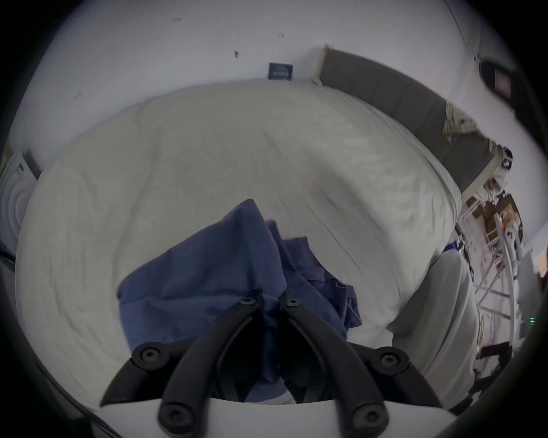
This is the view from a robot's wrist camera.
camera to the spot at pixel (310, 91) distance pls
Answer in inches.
25.1 inches
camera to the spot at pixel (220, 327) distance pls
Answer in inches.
2.5 inches
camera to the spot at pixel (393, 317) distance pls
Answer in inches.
6.9 inches
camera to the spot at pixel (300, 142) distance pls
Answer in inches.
13.6 inches
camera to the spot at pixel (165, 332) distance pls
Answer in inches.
4.6 inches
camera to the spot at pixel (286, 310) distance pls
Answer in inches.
3.0 inches
